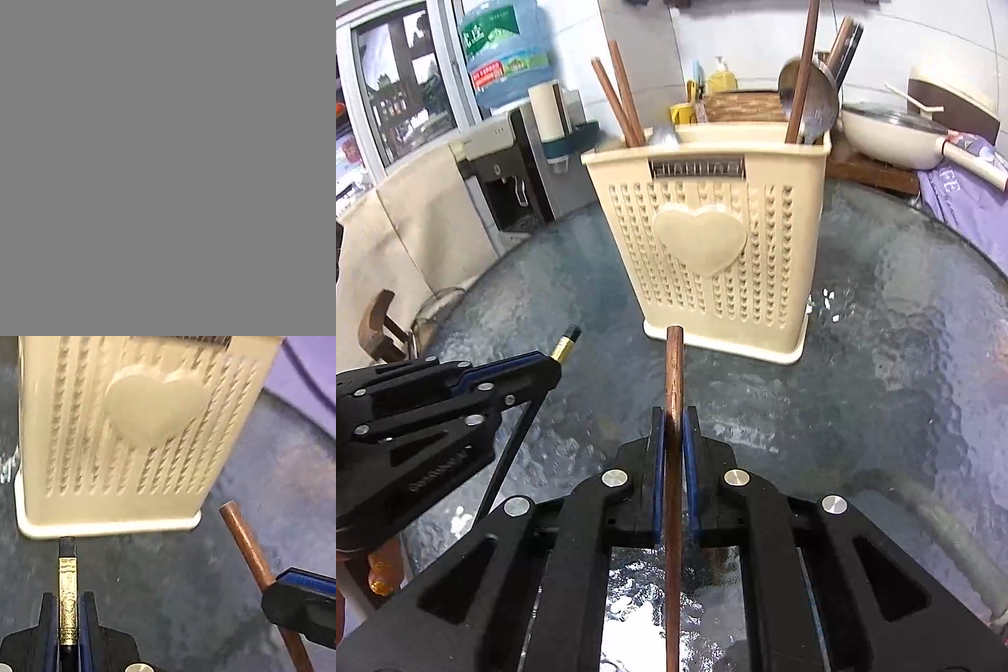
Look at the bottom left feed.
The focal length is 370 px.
Of the pair the cream perforated utensil holder at pixel (130,417) and the point at (237,565), the one farther out is the point at (237,565).
The depth of the point at (85,525) is 24 centimetres.
The range from the camera to the point at (294,473) is 39 centimetres.
Between the point at (13,486) and the point at (33,619), the nearer to the camera turns out to be the point at (33,619).
Between the point at (230,362) and the point at (292,466), the one more in the foreground is the point at (230,362).
Between the cream perforated utensil holder at pixel (130,417) and the point at (294,473), the distance is 27 centimetres.
